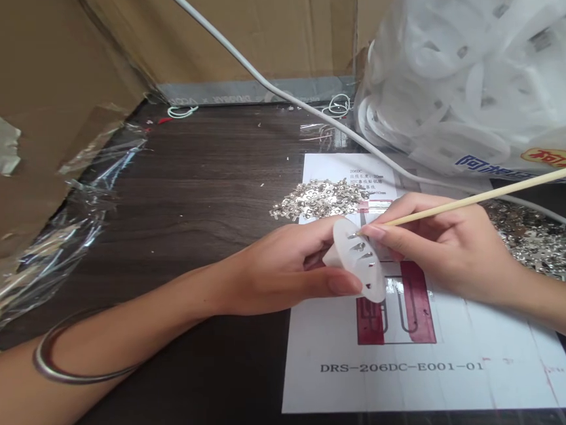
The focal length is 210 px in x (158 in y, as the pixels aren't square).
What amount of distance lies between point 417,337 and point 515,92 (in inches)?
8.73

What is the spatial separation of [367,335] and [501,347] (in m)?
0.103

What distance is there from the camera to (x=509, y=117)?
0.292 feet

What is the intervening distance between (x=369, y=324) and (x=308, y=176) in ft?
0.636

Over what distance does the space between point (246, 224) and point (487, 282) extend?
0.661 feet

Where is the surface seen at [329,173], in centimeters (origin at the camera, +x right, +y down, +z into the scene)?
(5.1, -5.9, 22.8)

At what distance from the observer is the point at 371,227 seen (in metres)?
0.130

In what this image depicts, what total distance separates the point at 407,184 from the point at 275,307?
0.637 feet

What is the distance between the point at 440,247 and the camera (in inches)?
4.12

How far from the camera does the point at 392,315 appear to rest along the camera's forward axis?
0.149m

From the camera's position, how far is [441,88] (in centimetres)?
11.2

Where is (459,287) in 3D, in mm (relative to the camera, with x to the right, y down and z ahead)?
(103, 60, 100)

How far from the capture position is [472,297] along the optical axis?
0.331 ft

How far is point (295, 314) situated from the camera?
0.171 meters

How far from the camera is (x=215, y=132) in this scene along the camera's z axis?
0.973 feet

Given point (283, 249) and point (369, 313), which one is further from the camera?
point (369, 313)

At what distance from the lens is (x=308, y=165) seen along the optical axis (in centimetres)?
24.0

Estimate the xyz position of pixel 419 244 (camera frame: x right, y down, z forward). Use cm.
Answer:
(8.3, 2.7, 11.0)

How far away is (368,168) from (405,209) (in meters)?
0.120
